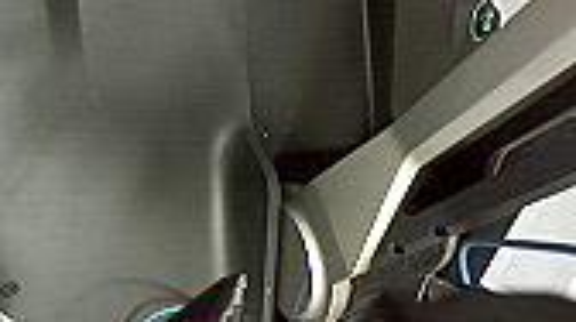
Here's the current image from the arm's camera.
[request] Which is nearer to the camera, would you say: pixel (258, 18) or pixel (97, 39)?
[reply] pixel (97, 39)
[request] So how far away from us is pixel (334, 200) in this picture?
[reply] approximately 8.6 in
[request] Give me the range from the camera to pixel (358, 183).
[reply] approximately 8.0 in
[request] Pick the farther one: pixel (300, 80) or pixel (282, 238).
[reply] pixel (300, 80)
